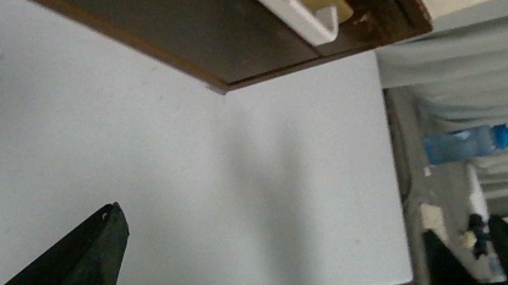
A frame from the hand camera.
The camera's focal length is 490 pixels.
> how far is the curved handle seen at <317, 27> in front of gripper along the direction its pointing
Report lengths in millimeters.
Roughly 215 mm.
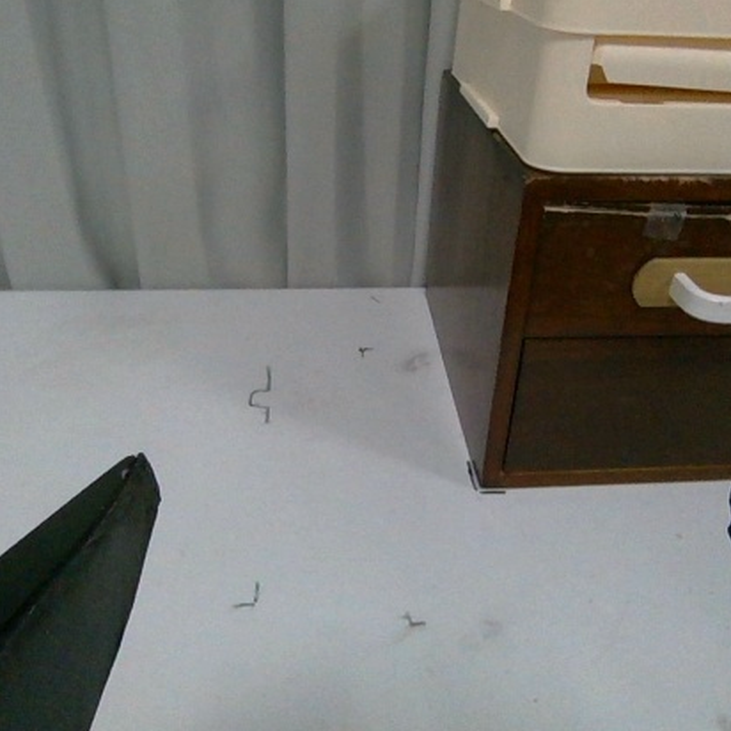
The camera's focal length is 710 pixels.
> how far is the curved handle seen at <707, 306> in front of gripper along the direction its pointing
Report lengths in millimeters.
Roughly 240 mm.
